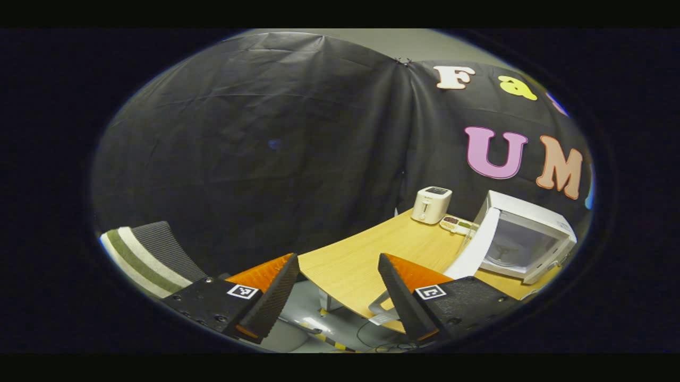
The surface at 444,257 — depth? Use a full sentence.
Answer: Seen from the camera, the surface at 444,257 lies at a depth of 40.5 cm.
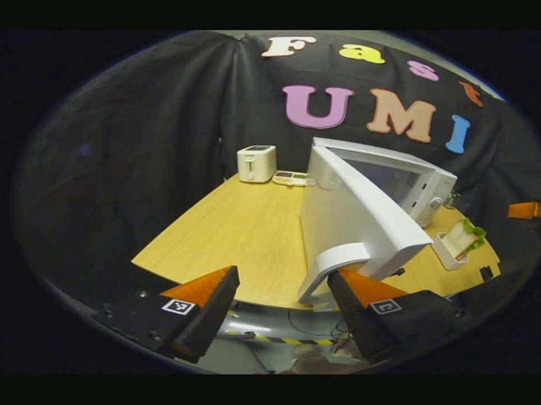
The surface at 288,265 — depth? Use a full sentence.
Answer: Seen from the camera, the surface at 288,265 lies at a depth of 32.1 cm.
